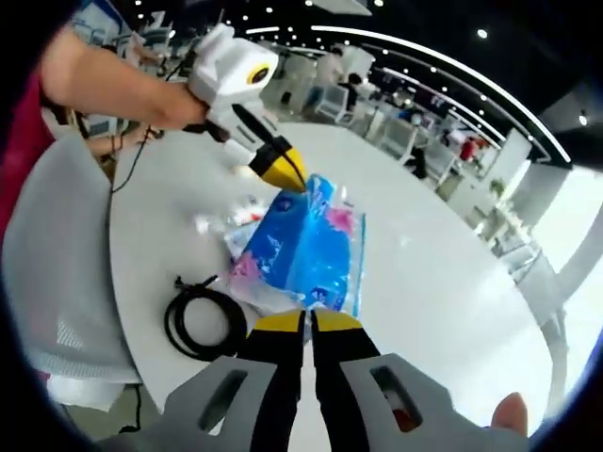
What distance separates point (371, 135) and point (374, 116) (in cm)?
38.0

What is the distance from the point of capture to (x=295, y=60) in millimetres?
3684

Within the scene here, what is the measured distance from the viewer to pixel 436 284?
0.394 metres

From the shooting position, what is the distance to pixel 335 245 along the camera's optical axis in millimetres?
173

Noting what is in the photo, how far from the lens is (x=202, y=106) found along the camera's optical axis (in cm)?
15.7

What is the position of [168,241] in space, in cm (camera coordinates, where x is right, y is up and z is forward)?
(-23.1, -3.3, 27.9)

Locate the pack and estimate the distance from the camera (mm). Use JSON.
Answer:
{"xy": [301, 250], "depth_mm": 160}

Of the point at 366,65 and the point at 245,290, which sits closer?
the point at 245,290

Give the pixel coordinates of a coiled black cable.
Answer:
(203,322)

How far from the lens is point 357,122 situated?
334.1 cm

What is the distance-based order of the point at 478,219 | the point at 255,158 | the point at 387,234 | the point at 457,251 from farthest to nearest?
the point at 478,219, the point at 457,251, the point at 387,234, the point at 255,158

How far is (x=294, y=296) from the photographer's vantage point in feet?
0.466

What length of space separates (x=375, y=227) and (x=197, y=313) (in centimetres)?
42.6

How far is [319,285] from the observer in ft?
0.485

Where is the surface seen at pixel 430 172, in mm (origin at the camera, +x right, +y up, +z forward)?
(1840, 730, 2486)

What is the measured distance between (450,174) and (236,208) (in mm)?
3082

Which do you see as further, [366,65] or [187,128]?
[366,65]

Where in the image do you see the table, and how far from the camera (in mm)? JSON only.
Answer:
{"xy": [424, 254], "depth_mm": 463}

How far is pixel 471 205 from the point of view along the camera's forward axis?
2.140m

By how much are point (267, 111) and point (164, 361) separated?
0.337 meters

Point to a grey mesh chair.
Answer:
(52, 282)
